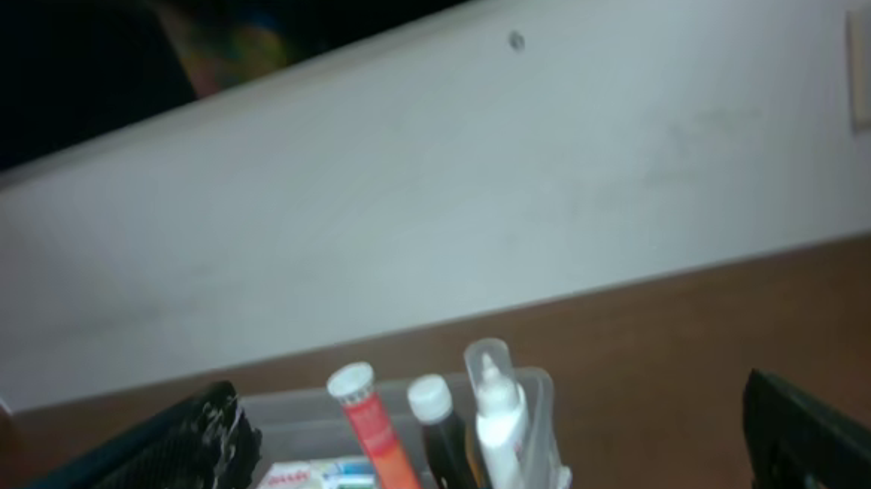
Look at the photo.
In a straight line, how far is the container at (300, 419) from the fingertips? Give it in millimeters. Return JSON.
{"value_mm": 404}
